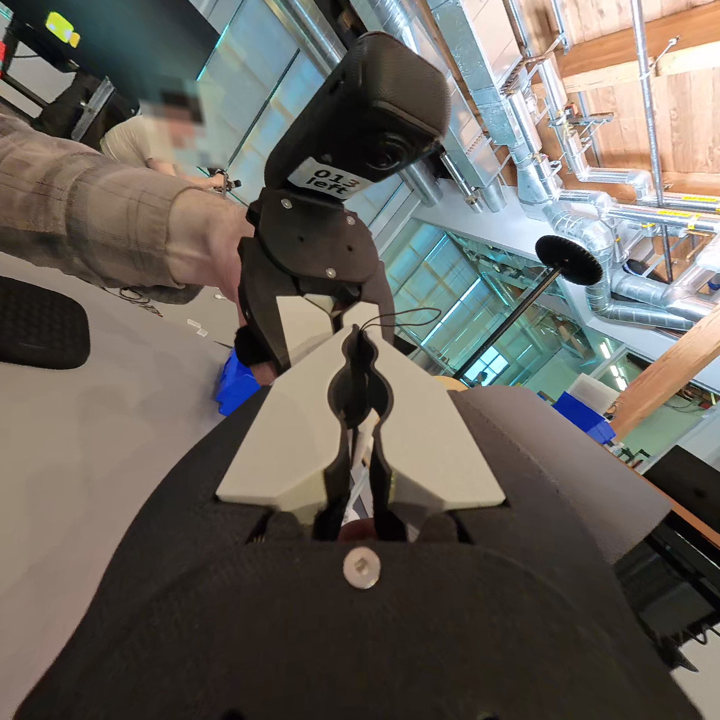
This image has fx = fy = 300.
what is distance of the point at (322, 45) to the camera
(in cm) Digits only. 346
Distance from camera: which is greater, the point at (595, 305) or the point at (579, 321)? point at (579, 321)
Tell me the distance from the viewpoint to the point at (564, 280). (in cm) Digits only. 326
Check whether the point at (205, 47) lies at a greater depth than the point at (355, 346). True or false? True
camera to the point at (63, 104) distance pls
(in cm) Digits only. 152
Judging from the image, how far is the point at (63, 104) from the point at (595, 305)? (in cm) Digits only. 442
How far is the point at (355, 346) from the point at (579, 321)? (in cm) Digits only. 469
